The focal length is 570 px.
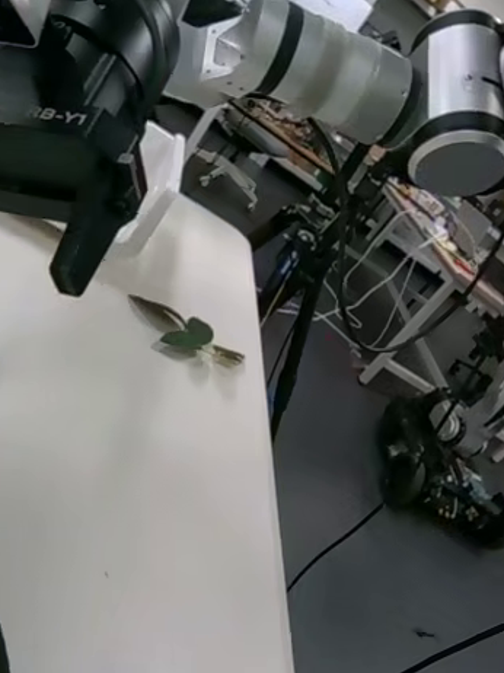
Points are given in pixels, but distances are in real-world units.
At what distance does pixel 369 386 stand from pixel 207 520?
274.7 cm

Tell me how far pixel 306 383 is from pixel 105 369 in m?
2.20

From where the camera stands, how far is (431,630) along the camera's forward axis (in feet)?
6.10

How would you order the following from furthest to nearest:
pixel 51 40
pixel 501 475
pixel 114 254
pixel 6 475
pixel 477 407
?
pixel 501 475 > pixel 477 407 > pixel 114 254 > pixel 6 475 > pixel 51 40

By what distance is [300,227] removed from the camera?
1320 millimetres

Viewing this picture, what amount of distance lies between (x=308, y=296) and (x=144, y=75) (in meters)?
1.09

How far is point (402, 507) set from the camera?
2.32 m

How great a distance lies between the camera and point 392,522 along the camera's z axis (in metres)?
2.23

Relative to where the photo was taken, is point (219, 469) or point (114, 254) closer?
point (219, 469)

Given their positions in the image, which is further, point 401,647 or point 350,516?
point 350,516

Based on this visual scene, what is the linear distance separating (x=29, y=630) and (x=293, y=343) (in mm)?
1229

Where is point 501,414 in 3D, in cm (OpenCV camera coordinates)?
(114.6, 35.9, 258.0)

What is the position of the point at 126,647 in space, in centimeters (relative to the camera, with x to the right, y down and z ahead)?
(-7.5, 18.6, 33.6)

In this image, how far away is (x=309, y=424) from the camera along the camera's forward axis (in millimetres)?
2414

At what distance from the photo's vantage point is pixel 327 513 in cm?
199.9

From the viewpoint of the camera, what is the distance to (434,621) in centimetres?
190.2

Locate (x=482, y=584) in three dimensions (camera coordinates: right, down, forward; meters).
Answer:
(0.938, 1.012, 2.260)

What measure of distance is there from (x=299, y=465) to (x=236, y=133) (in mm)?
3011

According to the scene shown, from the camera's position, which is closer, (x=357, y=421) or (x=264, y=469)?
(x=264, y=469)

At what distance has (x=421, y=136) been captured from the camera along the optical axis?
43.3 centimetres

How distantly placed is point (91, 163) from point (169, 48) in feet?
0.37

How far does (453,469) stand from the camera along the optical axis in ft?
8.11

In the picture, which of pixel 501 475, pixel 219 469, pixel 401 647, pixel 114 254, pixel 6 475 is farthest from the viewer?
pixel 501 475
